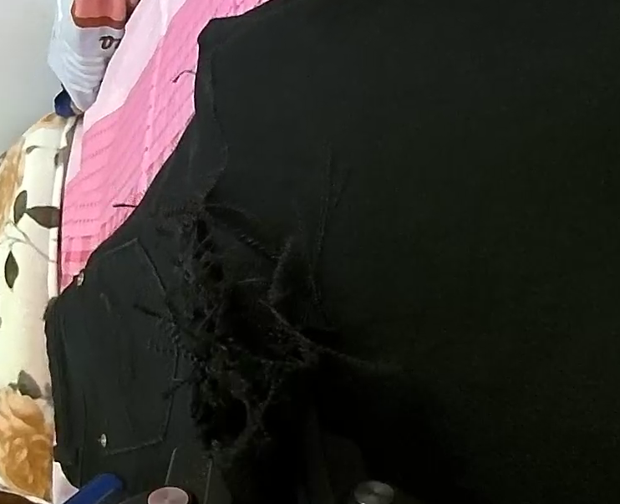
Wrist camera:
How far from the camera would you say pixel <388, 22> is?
12.8 cm.
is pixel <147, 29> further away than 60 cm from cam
No.
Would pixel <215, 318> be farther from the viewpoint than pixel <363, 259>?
No.
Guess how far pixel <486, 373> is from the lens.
9.7 cm.
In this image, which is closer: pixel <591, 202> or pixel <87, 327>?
Pixel <591, 202>.
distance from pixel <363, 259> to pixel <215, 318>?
4.2 cm.
